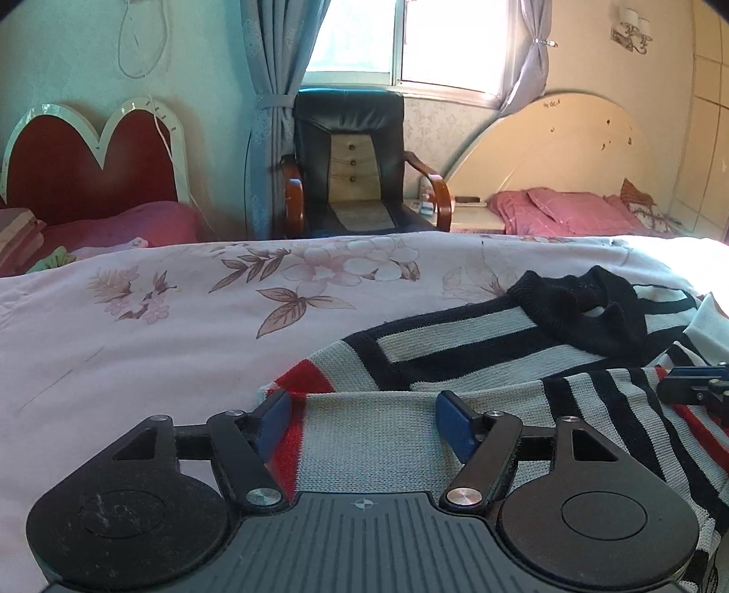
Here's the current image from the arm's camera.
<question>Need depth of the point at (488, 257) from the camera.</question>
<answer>29.2 cm</answer>
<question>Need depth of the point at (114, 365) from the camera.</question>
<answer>16.6 cm</answer>
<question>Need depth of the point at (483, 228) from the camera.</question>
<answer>139.3 cm</answer>
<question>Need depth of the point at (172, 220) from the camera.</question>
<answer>112.3 cm</answer>
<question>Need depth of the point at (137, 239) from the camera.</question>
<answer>93.8 cm</answer>
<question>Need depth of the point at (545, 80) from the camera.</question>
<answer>125.0 cm</answer>
